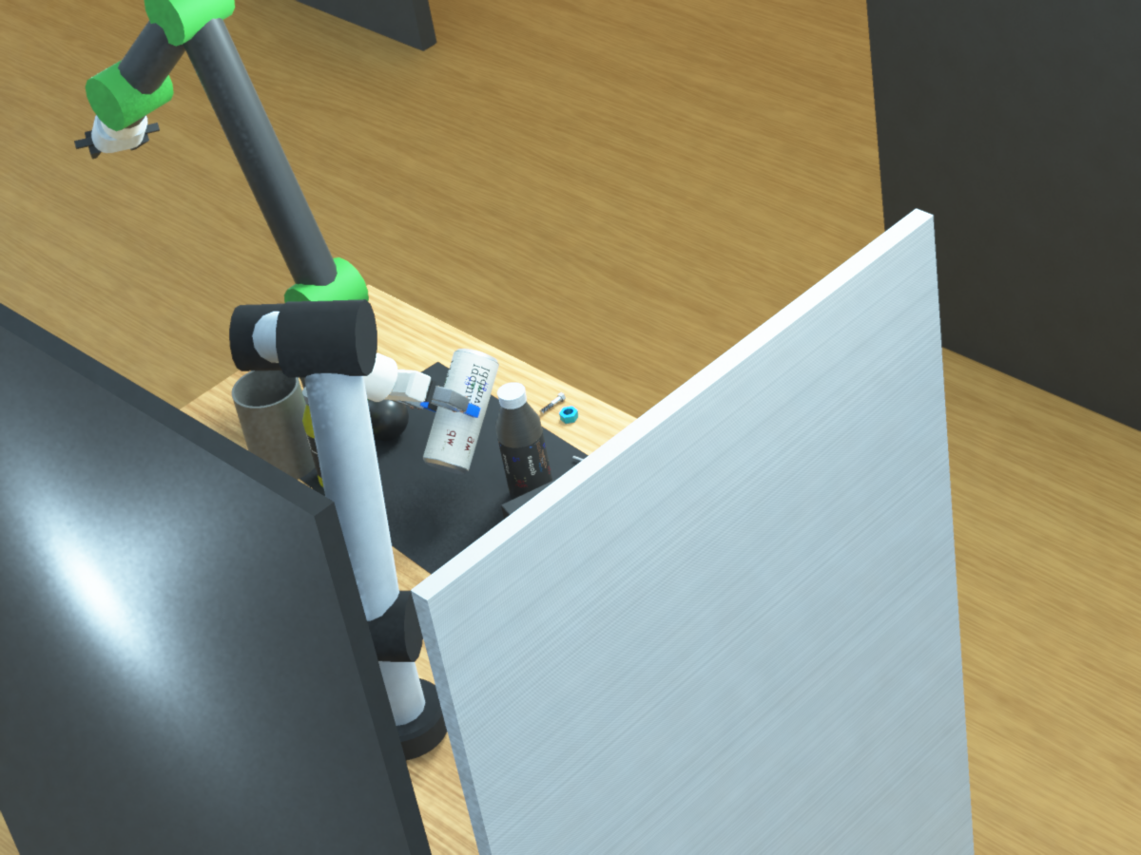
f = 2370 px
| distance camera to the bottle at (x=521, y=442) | 2.6 m |
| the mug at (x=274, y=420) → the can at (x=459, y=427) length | 0.2 m |
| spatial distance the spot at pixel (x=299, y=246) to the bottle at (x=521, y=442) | 0.4 m |
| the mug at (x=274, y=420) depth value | 2.7 m |
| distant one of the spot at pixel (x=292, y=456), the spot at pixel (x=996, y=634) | The spot at pixel (x=996, y=634) |
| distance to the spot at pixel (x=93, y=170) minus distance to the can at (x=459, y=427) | 2.5 m |
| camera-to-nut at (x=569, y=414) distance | 2.8 m |
